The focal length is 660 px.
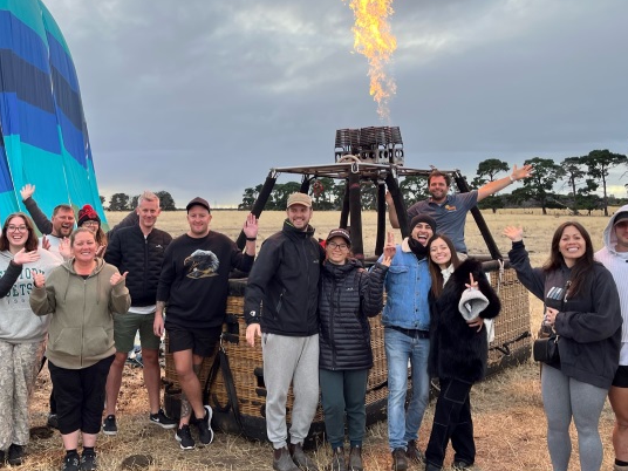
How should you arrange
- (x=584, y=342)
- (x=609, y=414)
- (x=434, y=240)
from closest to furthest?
(x=584, y=342) < (x=434, y=240) < (x=609, y=414)

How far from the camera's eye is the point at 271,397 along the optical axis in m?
4.79

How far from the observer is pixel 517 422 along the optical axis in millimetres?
6076

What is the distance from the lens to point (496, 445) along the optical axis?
550cm

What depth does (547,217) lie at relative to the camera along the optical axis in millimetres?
45731

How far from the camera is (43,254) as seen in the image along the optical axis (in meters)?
4.89

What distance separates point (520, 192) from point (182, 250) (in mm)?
57076

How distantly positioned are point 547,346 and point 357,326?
1244 mm

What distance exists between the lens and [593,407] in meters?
4.17

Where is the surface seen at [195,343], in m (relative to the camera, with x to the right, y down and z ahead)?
(-0.94, 0.85, 5.21)

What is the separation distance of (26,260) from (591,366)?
368 cm

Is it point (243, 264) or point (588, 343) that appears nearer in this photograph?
point (588, 343)

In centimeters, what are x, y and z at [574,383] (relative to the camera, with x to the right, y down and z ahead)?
(158, 90, 423)

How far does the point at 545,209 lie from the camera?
183ft

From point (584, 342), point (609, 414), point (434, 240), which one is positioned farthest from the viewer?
point (609, 414)

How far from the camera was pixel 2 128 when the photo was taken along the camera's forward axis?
33.4 ft

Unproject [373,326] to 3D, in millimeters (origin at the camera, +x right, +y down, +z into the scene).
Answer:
(481, 745, 5575)

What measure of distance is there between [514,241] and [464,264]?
389 mm

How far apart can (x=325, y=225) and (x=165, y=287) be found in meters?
30.9

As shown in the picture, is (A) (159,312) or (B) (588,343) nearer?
(B) (588,343)

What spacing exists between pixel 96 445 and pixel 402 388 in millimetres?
2451

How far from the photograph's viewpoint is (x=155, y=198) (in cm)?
551
